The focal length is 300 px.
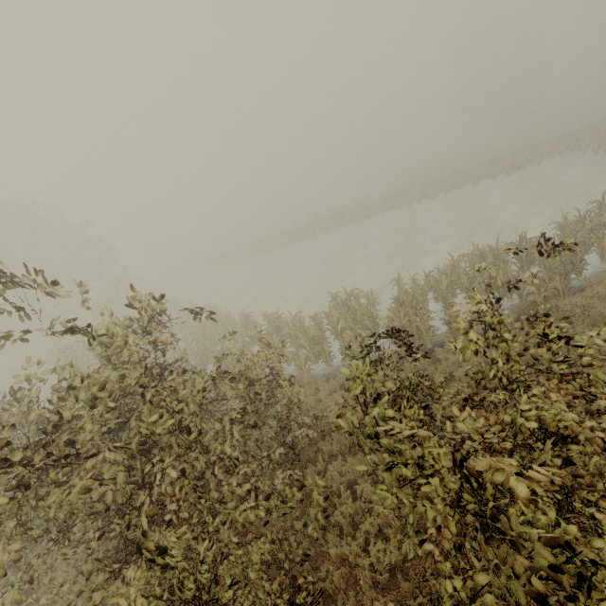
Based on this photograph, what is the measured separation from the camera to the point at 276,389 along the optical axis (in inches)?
326

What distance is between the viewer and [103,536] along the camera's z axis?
411 centimetres

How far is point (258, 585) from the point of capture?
4898 mm

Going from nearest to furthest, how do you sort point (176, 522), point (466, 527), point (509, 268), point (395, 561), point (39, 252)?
point (466, 527)
point (176, 522)
point (395, 561)
point (509, 268)
point (39, 252)

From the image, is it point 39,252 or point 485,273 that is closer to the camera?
point 485,273

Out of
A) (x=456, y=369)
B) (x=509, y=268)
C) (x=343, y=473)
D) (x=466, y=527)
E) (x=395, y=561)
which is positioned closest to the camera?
(x=466, y=527)

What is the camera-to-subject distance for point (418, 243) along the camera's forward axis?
2338 cm

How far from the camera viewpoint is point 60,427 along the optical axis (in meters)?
3.66

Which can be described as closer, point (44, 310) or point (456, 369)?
point (456, 369)

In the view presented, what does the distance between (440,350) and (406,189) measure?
33.0 meters

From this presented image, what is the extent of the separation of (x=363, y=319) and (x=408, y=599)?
901 cm

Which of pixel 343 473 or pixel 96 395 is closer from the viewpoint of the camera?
pixel 96 395

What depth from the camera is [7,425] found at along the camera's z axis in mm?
6336

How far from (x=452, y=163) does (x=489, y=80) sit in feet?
83.4

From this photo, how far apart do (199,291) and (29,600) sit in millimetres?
33073

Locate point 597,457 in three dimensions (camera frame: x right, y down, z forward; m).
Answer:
(2.95, 1.55, 3.04)

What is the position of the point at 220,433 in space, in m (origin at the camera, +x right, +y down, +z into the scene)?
(-1.52, 2.38, 5.55)
